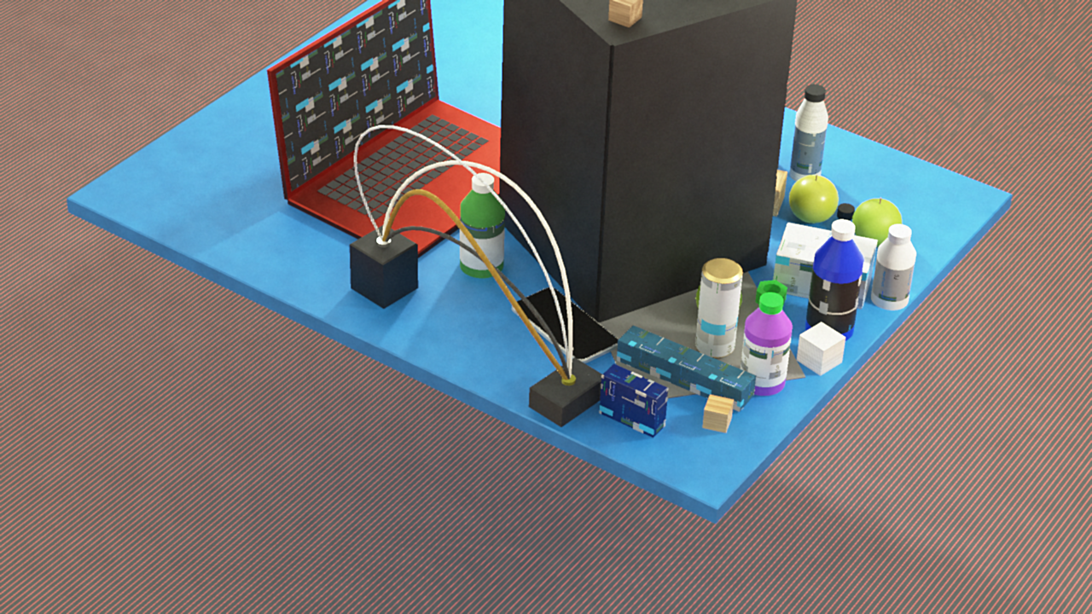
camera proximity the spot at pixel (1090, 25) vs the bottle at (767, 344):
bottle at (767, 344)
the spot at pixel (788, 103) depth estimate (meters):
4.77
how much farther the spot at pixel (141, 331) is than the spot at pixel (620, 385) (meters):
1.18
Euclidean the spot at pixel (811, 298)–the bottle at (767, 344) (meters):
0.16
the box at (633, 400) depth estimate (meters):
2.93
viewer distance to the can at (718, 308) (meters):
3.02
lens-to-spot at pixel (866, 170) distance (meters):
3.44
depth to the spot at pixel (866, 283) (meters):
3.15
